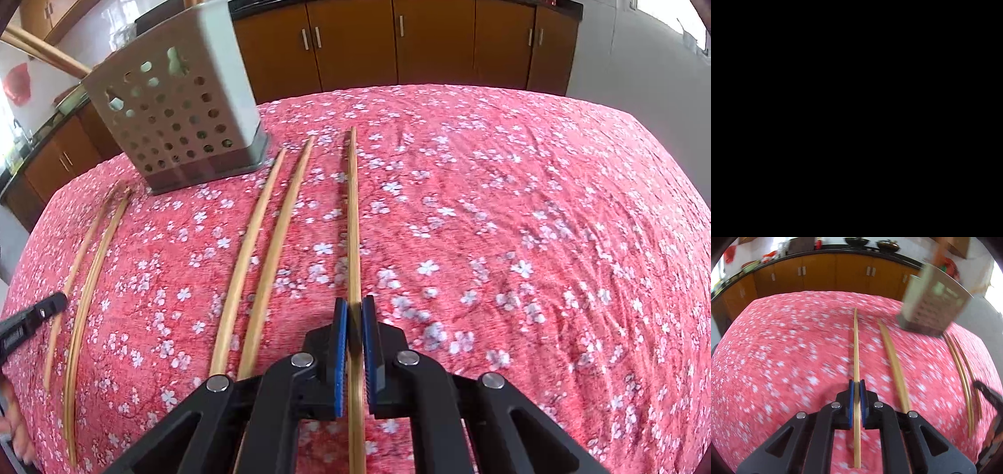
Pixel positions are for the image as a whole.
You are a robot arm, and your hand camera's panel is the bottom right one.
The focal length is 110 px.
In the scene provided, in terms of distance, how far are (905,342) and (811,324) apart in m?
0.17

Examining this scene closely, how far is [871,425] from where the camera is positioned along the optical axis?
6.7cm

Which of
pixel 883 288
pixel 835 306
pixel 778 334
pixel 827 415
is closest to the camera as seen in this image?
pixel 827 415

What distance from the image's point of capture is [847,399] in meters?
0.09

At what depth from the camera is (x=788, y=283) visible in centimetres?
95.3

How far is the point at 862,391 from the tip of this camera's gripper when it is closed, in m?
0.03

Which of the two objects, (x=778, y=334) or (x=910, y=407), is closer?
(x=910, y=407)

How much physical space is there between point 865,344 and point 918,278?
0.501 feet

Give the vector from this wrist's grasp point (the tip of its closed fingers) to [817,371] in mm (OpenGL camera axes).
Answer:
(-49, 16, -4)

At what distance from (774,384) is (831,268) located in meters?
1.26

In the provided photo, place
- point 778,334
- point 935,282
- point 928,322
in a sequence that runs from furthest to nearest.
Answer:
point 928,322
point 778,334
point 935,282

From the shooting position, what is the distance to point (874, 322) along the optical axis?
8.23 inches

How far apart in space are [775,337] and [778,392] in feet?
0.33

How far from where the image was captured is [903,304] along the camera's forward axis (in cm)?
20.3

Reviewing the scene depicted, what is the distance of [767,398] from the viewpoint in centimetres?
10.0

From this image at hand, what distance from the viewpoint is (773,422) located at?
8.5 cm

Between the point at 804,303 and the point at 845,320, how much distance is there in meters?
0.12

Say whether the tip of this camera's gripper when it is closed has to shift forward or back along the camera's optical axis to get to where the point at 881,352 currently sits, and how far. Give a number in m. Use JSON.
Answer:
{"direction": "forward", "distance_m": 0.036}

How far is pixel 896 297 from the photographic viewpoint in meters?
1.23

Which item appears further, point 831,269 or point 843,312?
point 831,269

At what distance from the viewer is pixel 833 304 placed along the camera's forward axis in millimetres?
232

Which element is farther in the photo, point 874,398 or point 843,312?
point 843,312

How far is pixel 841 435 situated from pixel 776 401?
0.278ft

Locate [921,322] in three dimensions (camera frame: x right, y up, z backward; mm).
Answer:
(131, 67, -192)

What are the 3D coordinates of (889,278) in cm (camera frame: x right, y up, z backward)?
(37.8, 89.0, -102.4)

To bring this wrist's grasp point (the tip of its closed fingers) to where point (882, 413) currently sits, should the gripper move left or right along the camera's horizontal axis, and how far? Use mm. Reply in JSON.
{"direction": "right", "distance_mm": 18}

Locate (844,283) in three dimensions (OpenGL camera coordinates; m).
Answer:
(-0.137, 0.825, -1.072)
